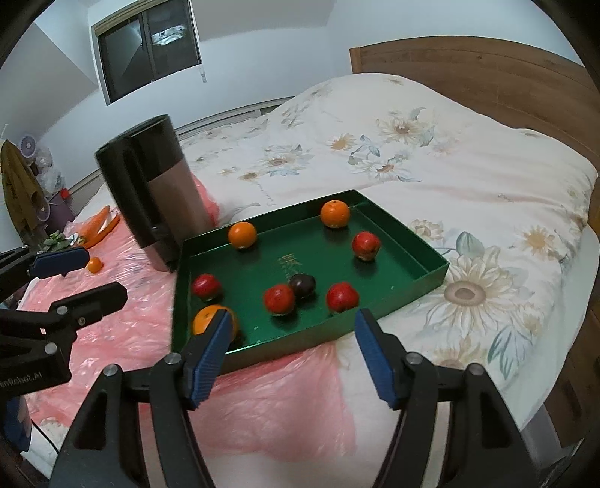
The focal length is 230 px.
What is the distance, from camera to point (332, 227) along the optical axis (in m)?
0.340

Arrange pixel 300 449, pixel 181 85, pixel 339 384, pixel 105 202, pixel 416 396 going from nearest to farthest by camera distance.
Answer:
1. pixel 416 396
2. pixel 300 449
3. pixel 339 384
4. pixel 105 202
5. pixel 181 85

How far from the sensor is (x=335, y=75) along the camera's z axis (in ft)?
5.508

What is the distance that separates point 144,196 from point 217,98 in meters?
1.855

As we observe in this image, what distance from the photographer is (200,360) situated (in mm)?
76

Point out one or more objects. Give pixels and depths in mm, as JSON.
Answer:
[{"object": "green tray", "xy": [409, 240], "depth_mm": 272}, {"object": "dark kettle", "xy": [150, 188], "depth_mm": 266}, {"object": "floral duvet", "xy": [431, 150], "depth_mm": 463}]

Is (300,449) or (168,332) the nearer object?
(300,449)

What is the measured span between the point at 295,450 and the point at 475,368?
0.440 feet

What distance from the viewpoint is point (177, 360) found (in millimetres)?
72

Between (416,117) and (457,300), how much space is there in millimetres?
585

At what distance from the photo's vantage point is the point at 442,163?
425 mm

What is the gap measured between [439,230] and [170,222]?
0.400 metres

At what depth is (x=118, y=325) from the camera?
0.244 metres

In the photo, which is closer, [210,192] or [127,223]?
[127,223]

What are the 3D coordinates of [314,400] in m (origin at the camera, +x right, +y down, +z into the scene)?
(0.017, 0.119, 0.157)

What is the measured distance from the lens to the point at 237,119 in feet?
5.785

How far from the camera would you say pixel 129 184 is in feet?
0.692

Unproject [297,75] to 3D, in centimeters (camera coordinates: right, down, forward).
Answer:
(3.6, -157.1, 162.1)
